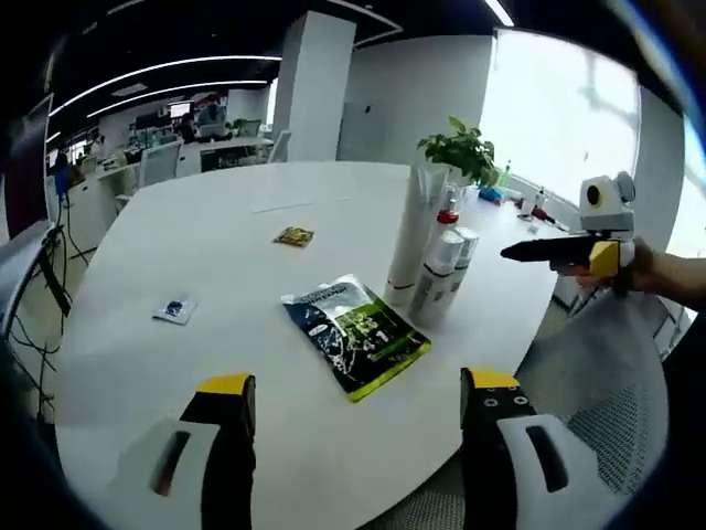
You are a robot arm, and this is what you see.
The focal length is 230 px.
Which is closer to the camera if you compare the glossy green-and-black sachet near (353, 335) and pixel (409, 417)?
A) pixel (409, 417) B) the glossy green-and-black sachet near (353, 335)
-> A
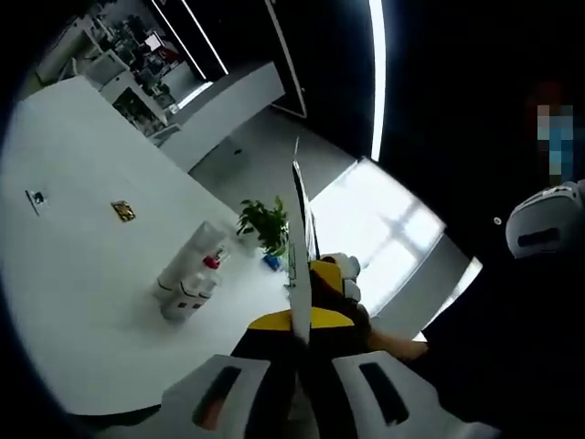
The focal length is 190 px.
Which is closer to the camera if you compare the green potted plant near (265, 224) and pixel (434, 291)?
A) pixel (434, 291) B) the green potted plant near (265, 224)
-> B
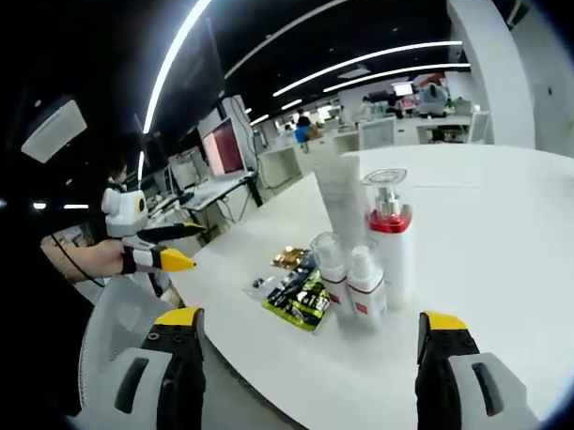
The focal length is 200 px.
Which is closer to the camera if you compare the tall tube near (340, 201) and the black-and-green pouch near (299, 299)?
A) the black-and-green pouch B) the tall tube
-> B
